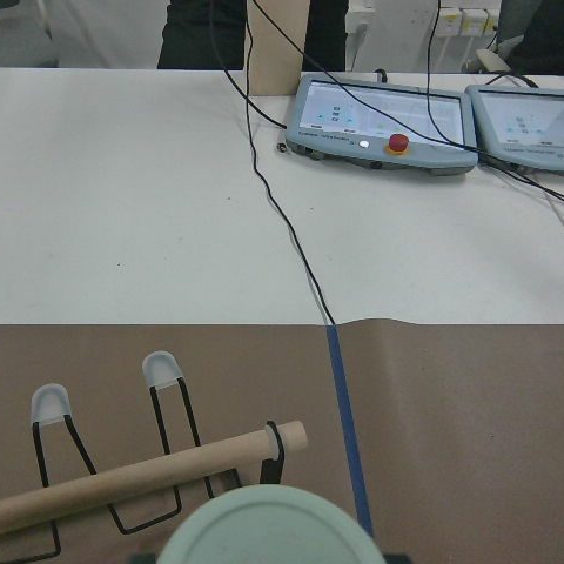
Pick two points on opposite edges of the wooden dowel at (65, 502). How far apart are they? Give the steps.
Physical size ≈ 1.4 cm
Endpoints: (60, 484), (69, 514)
Apparent size = √((69 - 60)² + (514 - 484)²) = 31 px
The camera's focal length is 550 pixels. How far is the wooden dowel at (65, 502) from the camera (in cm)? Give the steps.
Depth = focal length · physical size / apparent size = 550 · 1.4 / 31 = 24.8 cm
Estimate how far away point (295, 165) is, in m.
0.873
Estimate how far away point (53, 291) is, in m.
0.684
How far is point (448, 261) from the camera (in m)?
0.739
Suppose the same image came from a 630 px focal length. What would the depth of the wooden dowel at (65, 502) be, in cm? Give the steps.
Depth = focal length · physical size / apparent size = 630 · 1.4 / 31 = 28.5 cm
